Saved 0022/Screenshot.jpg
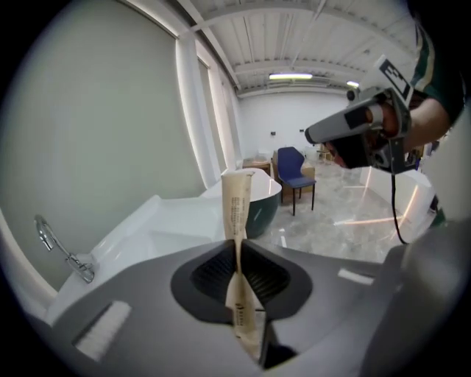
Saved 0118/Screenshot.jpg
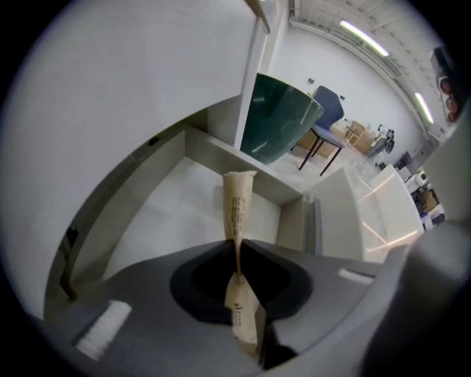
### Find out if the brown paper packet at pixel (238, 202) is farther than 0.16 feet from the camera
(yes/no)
Yes.

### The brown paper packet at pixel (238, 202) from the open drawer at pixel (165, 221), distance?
0.4 feet.

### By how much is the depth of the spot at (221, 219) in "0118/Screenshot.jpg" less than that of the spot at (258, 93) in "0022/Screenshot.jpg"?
9.4 feet.

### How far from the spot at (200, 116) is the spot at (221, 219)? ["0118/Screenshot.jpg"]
0.6 feet.

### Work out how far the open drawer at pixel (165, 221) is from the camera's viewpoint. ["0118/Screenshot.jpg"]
0.5 feet.

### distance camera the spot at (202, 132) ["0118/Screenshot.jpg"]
0.6 feet.

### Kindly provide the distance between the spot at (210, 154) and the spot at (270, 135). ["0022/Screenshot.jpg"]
10.4 feet.

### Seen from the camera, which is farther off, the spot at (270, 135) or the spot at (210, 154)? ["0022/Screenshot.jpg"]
The spot at (270, 135).

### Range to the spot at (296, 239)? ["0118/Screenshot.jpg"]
0.5 feet.

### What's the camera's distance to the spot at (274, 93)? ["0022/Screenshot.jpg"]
9.8 feet.

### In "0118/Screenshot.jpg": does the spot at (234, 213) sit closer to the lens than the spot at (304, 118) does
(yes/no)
Yes.

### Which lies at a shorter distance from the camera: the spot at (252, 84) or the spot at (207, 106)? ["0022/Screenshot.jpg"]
The spot at (207, 106).

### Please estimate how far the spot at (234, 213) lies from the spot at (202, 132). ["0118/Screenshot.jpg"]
0.5 feet.

